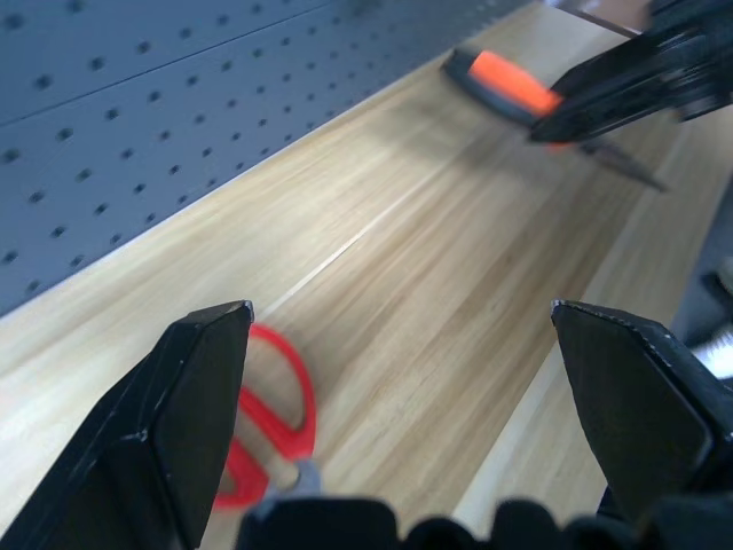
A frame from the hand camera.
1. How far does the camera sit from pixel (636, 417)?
I'd say 7.5 centimeters.
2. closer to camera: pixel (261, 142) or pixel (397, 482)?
It's pixel (397, 482).
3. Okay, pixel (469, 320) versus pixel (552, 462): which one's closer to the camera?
That would be pixel (552, 462).
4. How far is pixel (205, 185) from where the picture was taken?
Its depth is about 29.7 centimeters.
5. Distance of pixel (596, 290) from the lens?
The depth is 30.0 centimeters.
